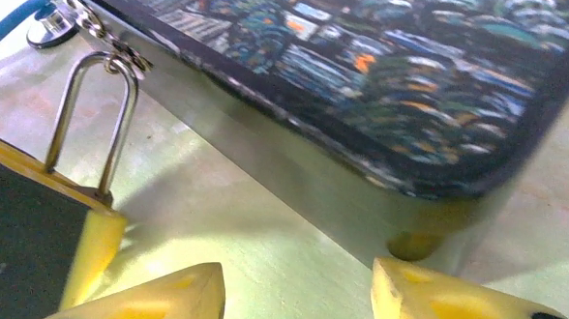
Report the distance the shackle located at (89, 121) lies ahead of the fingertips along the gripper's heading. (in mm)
roughly 119 millimeters

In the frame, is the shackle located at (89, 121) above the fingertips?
yes

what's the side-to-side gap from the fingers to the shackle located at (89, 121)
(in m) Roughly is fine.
left 0.11 meters

